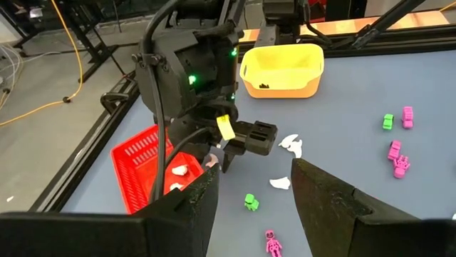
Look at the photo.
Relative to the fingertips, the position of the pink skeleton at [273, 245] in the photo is lower.
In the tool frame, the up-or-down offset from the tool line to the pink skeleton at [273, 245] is 0.17 m down.
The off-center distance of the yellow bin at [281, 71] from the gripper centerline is 0.10 m right.
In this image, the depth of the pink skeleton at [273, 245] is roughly 0.28 m.
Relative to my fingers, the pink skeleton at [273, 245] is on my right.
